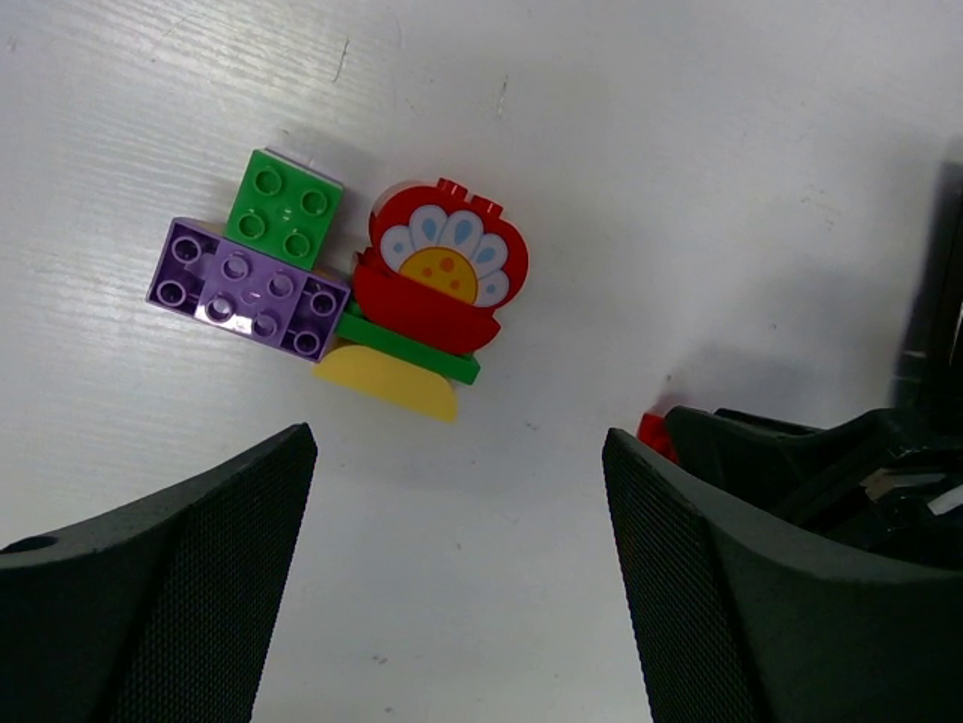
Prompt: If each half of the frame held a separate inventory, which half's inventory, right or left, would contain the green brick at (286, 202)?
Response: Left

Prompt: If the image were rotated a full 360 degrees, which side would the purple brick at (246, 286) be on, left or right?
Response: Left

